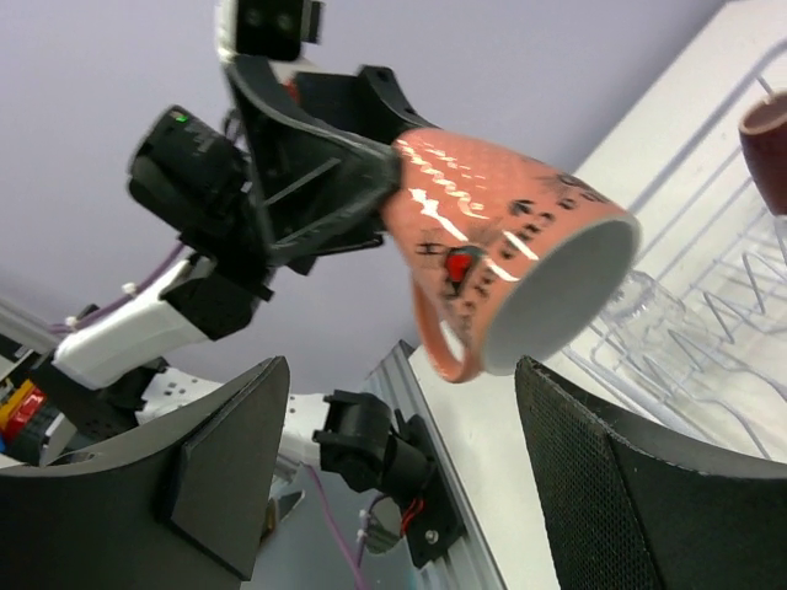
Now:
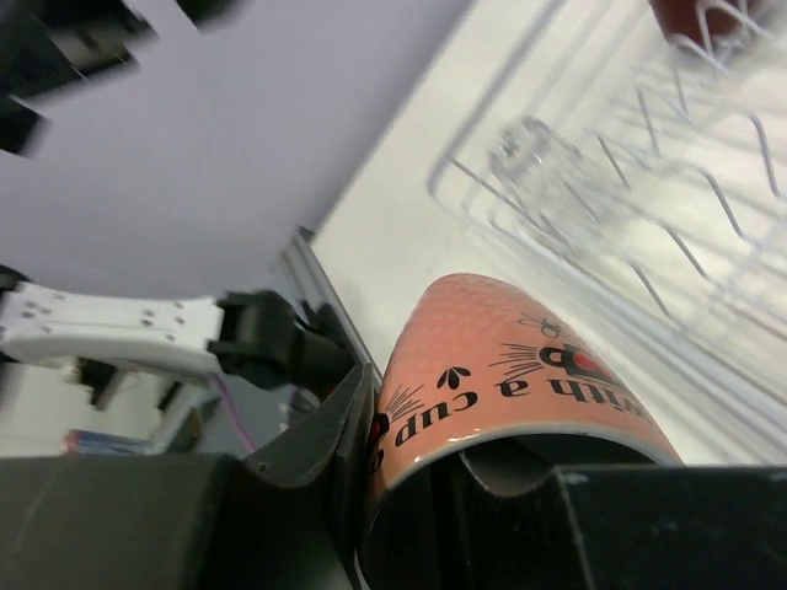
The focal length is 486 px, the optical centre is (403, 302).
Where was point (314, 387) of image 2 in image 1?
[398, 497]
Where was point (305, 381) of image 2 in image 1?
[390, 490]
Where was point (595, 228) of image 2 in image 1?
[698, 376]
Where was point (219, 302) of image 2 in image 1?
[326, 398]
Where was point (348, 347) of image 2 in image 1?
[436, 461]
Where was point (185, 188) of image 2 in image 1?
[309, 296]
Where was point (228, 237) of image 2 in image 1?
[336, 343]
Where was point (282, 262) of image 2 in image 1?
[380, 372]
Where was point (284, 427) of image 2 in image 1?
[361, 533]
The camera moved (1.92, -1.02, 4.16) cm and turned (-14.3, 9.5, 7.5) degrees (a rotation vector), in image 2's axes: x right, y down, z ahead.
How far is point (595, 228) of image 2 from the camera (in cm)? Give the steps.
Same point in image 1: (698, 376)
Lens distortion: small
Without the rotation = (698, 376) rotated by (14.3, -9.5, -7.5) degrees = (596, 222)
Parallax in y = 222 − 228 = -6 px, too small to triangulate
Depth by eye ≈ 38.5 cm
